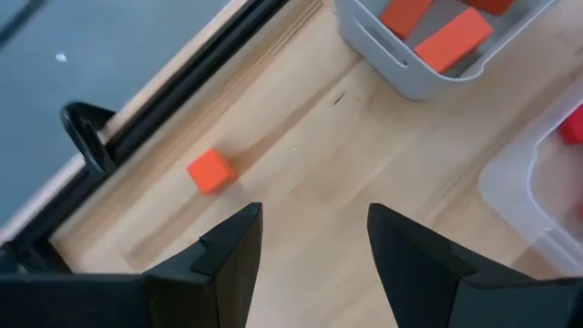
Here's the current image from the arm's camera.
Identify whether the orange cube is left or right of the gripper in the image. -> Left.
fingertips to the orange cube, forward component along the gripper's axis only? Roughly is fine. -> 152 mm or so.
